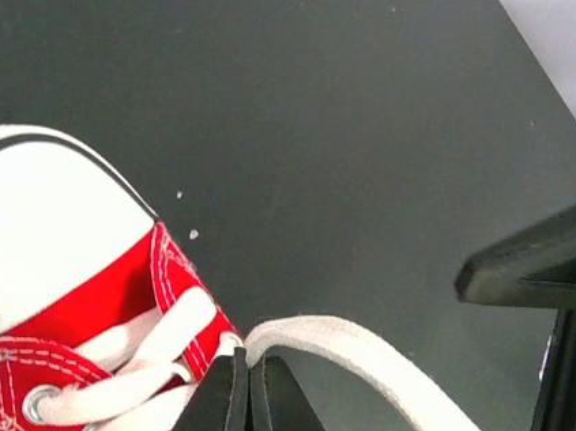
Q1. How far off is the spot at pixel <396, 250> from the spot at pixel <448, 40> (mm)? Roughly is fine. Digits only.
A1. 234

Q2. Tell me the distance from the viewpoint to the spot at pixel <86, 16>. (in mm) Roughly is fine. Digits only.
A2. 215

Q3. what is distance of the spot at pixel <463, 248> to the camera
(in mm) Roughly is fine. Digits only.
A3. 353

